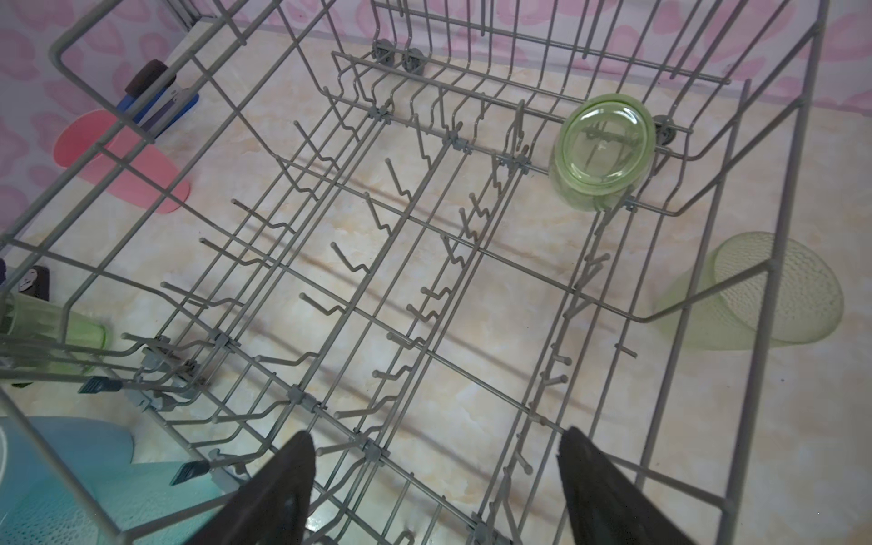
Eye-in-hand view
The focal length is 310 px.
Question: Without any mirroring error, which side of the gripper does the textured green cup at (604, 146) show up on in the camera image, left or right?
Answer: right

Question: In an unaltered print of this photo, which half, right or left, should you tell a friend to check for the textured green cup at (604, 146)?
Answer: right

